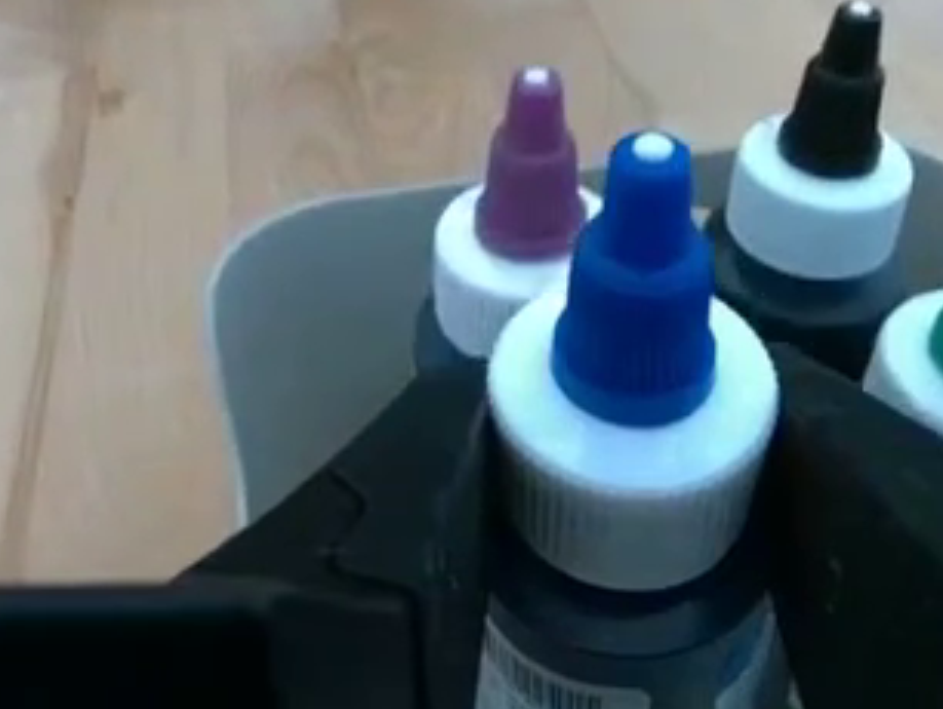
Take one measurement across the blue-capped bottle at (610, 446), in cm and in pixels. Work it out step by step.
Actual size ≈ 2.2 cm
Endpoints: (500, 442), (762, 453)
Apparent size = √((762 − 500)² + (453 − 442)²) = 262 px
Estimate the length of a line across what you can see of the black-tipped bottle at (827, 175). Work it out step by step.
Actual size ≈ 2.6 cm
Endpoints: (746, 139), (903, 209)
Apparent size = √((903 − 746)² + (209 − 139)²) = 172 px
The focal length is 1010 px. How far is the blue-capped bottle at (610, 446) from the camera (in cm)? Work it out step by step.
Distance = focal length × actual size / apparent size = 1010 × 2.2 / 262 = 8.5 cm
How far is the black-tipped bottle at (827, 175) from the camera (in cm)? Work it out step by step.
Distance = focal length × actual size / apparent size = 1010 × 2.6 / 172 = 15.3 cm
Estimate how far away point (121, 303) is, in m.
0.272
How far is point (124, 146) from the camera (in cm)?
33.1
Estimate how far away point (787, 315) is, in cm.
15.3
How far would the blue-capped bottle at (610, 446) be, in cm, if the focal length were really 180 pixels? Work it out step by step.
Distance = focal length × actual size / apparent size = 180 × 2.2 / 262 = 1.5 cm
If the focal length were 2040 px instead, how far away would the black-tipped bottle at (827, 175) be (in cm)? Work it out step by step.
Distance = focal length × actual size / apparent size = 2040 × 2.6 / 172 = 30.8 cm
